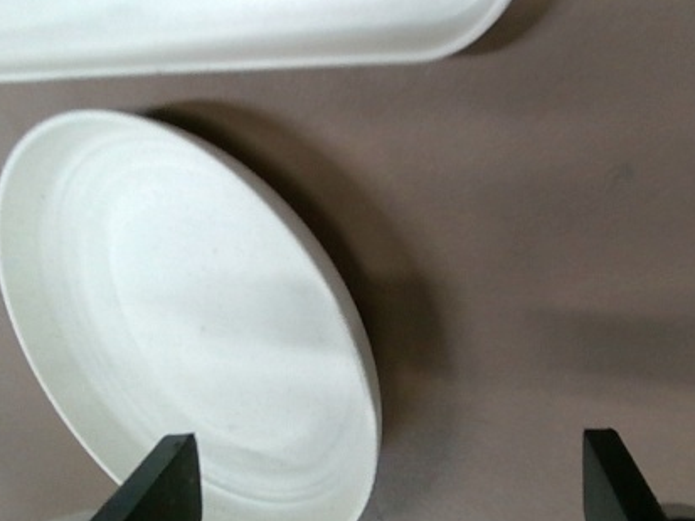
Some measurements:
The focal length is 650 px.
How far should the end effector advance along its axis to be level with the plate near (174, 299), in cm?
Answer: 11.8 cm
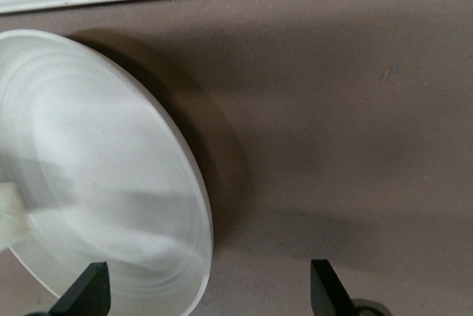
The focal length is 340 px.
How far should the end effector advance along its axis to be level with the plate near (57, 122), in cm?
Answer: 6.9 cm
